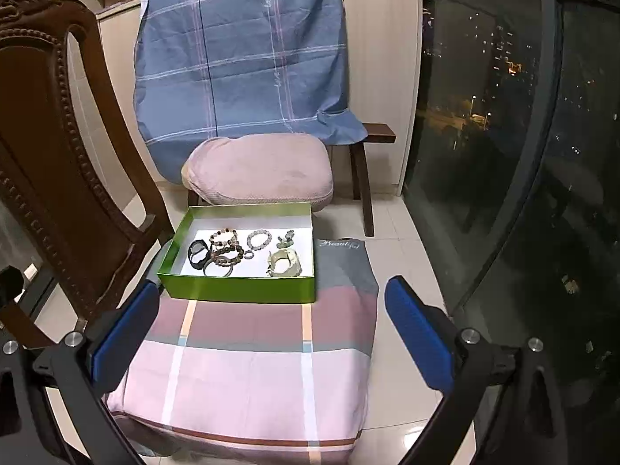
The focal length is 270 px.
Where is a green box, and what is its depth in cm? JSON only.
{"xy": [233, 286], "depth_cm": 43.3}
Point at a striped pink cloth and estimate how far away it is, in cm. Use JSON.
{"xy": [251, 353], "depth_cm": 38.1}
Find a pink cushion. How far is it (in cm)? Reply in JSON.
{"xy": [259, 172], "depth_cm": 68.7}
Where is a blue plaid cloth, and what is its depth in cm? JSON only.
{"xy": [243, 53], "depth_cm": 102.3}
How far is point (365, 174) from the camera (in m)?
1.07
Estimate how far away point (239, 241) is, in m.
0.59
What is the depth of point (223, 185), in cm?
64.7
